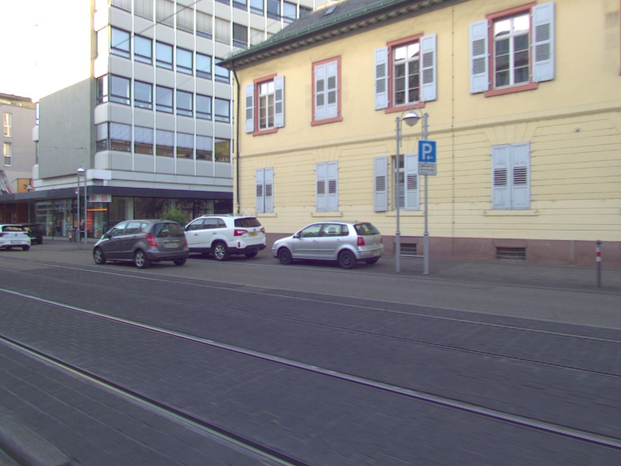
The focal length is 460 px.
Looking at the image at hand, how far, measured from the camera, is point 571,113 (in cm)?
1389

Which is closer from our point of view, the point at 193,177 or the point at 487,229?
the point at 487,229

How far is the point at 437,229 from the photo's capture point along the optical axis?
16424 mm

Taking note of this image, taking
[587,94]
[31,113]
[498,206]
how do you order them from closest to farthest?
1. [587,94]
2. [498,206]
3. [31,113]

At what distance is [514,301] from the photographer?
887 centimetres

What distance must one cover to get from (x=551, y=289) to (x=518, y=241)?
4714 mm

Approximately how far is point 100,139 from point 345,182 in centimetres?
2028

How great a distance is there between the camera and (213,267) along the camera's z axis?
50.9ft

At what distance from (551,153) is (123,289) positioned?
1258 cm

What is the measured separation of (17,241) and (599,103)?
1000 inches

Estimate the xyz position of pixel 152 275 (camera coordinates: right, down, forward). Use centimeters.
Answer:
(-418, 111, 1197)

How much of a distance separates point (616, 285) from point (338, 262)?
690 centimetres

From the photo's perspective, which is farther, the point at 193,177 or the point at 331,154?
the point at 193,177

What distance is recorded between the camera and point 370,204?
18.0m

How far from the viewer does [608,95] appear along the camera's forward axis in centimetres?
1338

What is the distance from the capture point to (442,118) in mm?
16155

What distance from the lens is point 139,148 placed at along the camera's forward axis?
32028 mm

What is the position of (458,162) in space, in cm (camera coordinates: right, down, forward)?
(497, -234, 1590)

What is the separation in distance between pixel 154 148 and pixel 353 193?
19943 millimetres

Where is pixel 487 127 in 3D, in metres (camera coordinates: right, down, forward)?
(5.71, -3.34, 15.30)

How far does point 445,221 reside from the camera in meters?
16.2

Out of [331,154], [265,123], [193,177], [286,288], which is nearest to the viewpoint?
[286,288]

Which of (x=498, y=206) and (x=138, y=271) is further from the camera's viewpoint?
(x=498, y=206)
